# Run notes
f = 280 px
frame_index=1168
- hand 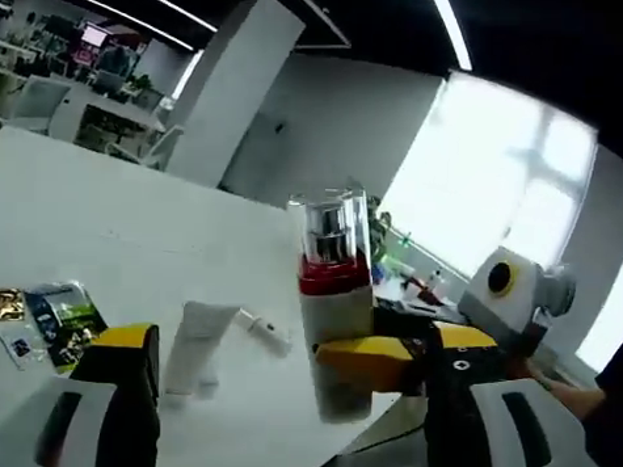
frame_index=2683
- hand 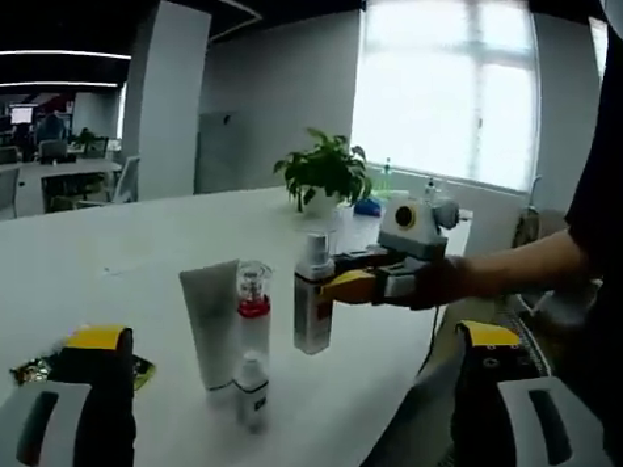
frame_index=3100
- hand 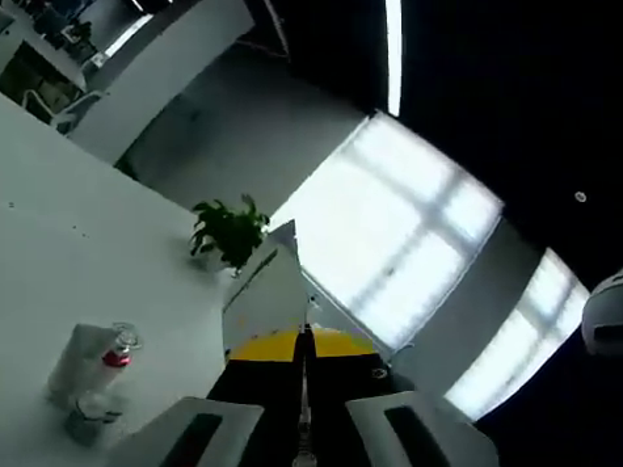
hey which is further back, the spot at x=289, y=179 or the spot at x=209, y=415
The spot at x=289, y=179 sits farther back.
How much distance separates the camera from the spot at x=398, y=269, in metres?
About 2.42 meters from the camera.
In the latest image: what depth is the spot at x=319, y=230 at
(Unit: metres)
It's 2.65 meters away.
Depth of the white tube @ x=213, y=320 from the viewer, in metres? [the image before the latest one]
That's 0.24 meters.
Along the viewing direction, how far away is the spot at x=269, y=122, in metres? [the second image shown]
About 3.00 meters.
